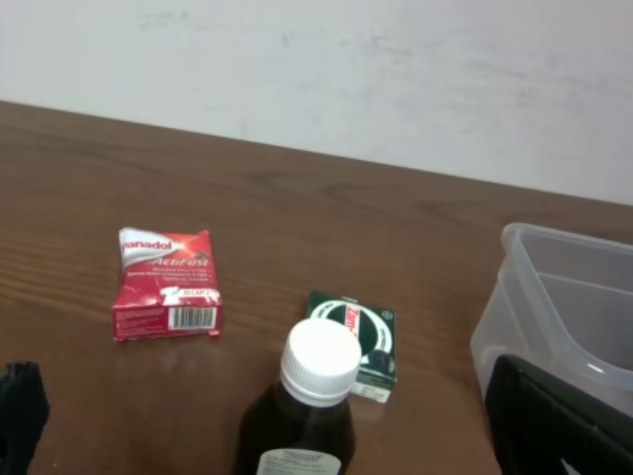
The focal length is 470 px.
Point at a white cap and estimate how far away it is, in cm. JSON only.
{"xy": [320, 360], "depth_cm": 17.5}
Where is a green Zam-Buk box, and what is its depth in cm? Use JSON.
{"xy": [369, 321], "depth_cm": 31.8}
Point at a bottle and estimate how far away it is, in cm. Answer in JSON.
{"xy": [298, 426], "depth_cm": 18.6}
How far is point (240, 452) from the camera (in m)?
0.216
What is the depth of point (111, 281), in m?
0.359
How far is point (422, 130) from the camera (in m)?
0.576
